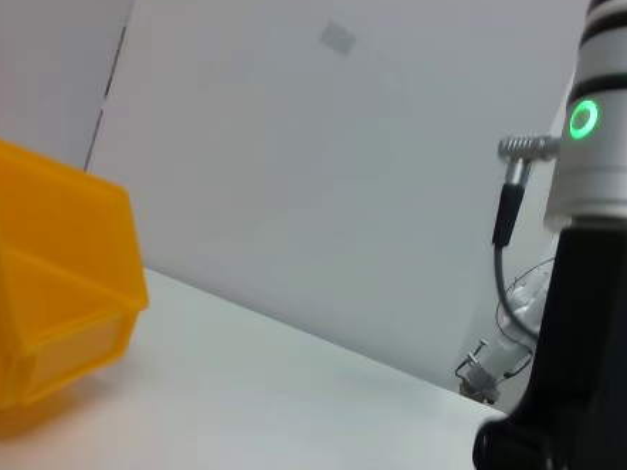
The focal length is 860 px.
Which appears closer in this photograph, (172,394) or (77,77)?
(172,394)

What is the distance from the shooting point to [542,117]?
2.545 ft

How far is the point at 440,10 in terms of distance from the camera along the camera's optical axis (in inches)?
30.55

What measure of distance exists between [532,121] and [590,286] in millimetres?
486

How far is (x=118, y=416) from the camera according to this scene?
1.616 ft

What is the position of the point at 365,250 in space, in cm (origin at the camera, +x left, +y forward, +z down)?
(-4.9, 81.4, 1.5)

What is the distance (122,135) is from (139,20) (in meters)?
0.108

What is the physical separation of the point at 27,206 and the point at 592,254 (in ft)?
1.103

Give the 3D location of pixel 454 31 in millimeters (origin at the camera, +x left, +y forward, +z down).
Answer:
(-123, 777, -177)

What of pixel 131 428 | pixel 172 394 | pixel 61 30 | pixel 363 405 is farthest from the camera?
pixel 61 30

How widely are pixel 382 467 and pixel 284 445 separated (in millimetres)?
68

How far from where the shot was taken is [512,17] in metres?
0.769

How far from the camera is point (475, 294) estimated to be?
0.806 m

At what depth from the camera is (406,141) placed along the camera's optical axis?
795mm

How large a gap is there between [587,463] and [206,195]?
57.9 cm

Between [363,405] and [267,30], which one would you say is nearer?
[363,405]

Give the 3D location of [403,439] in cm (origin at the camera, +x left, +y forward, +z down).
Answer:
(-6.5, 61.7, 14.7)

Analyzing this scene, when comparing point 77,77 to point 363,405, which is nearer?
point 363,405

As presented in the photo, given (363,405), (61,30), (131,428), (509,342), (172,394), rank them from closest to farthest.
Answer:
(131,428)
(172,394)
(363,405)
(61,30)
(509,342)

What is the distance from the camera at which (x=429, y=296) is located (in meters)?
0.811

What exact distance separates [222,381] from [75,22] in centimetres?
36.4

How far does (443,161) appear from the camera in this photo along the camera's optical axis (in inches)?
31.21

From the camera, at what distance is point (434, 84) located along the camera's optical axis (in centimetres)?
78.5
